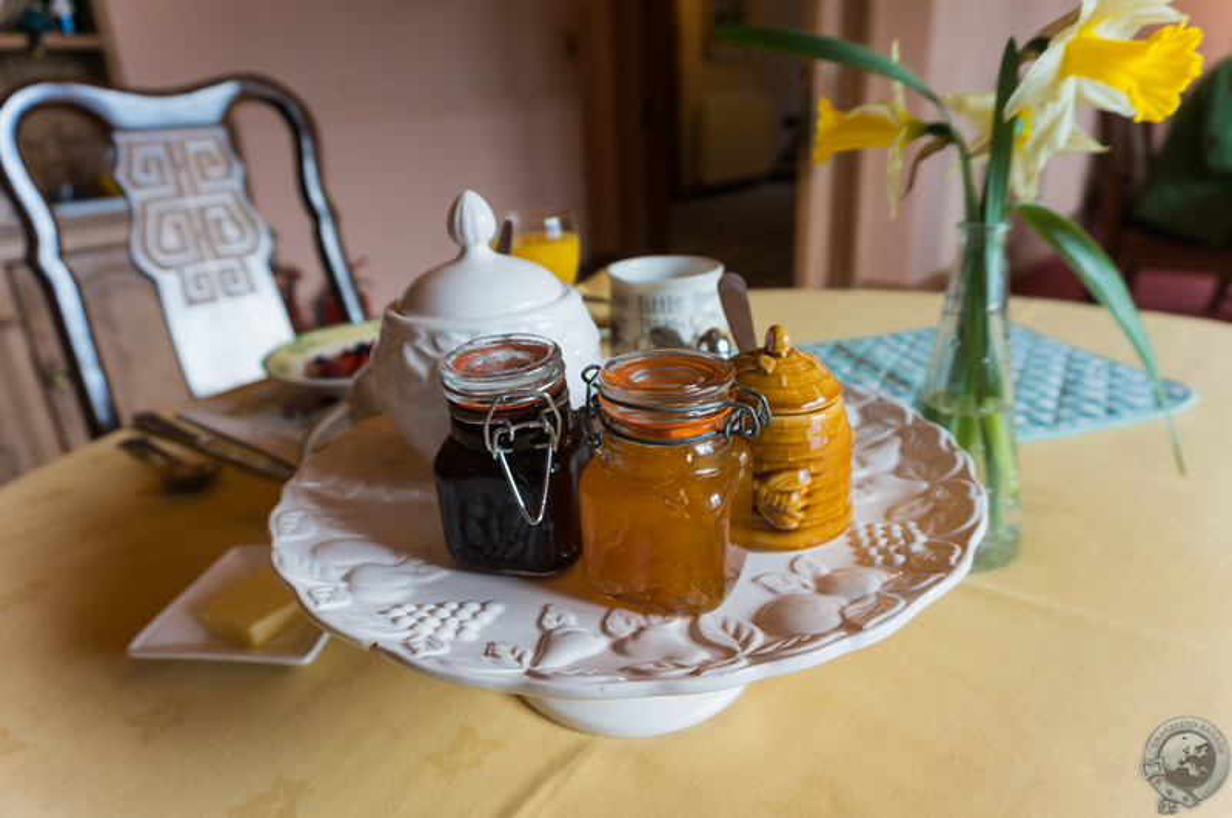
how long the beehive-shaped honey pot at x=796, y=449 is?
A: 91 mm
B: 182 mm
A
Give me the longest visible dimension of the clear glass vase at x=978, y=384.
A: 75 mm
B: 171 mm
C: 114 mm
B
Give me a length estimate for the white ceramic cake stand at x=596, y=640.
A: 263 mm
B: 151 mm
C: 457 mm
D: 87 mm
A
